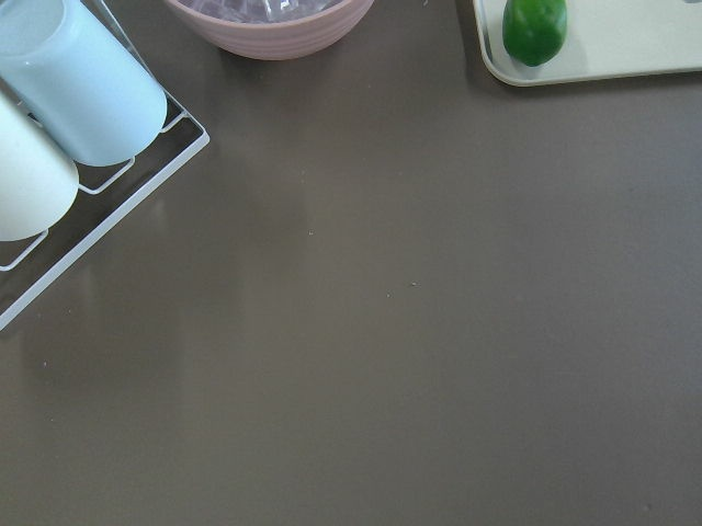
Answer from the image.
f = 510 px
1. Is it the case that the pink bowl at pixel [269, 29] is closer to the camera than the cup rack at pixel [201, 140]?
yep
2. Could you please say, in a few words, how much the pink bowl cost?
I can't tell from the photo.
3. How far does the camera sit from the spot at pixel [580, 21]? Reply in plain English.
44.8 centimeters, roughly.
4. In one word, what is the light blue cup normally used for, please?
Drinking
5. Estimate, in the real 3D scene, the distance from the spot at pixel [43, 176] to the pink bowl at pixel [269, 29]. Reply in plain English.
Roughly 17.0 centimeters.
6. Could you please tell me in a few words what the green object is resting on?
A pale tray.
